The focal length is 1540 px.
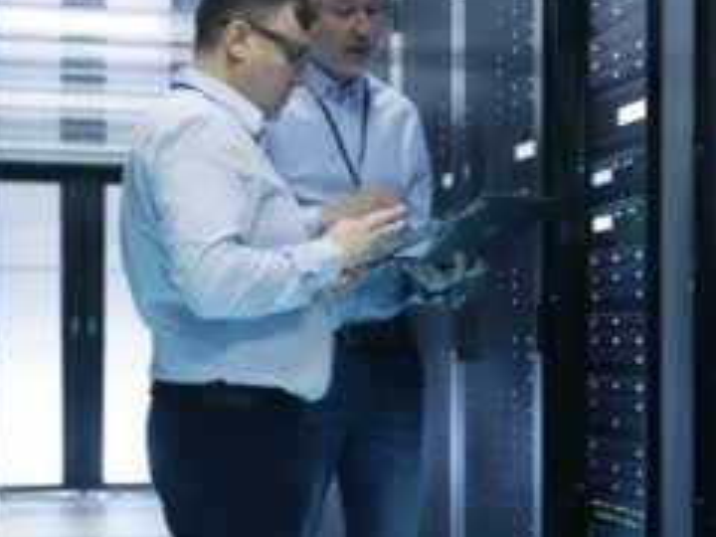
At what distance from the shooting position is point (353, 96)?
3146mm

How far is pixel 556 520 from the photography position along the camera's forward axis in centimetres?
280

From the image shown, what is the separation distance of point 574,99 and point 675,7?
1.86ft

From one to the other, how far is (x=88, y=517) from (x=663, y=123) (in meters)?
7.63

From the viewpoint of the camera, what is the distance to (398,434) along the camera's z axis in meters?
3.01

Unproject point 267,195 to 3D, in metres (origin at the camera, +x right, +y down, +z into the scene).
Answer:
(-0.15, -0.12, 2.55)

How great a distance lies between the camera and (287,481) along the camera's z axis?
248 centimetres

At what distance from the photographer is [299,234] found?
2.60m

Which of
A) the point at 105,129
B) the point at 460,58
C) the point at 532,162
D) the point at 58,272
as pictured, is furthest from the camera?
the point at 58,272

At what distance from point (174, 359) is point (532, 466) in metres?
0.78

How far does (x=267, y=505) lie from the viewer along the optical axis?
2459 millimetres

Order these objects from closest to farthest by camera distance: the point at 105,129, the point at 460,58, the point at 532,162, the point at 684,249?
the point at 684,249 < the point at 532,162 < the point at 460,58 < the point at 105,129

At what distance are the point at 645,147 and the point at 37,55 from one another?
192 inches

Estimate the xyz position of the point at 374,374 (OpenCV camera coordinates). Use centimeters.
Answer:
(3, 21, 300)

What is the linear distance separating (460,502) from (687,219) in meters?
1.41

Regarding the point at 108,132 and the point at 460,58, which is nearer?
the point at 460,58

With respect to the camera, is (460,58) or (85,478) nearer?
(460,58)

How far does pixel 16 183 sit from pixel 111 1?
5.57 m

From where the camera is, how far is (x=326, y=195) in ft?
10.1

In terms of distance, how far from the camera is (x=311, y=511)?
2.62 m

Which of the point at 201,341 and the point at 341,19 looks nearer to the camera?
the point at 201,341

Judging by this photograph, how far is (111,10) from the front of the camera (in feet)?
19.3

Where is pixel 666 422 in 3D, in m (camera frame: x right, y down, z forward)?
(0.46, 0.23, 2.26)
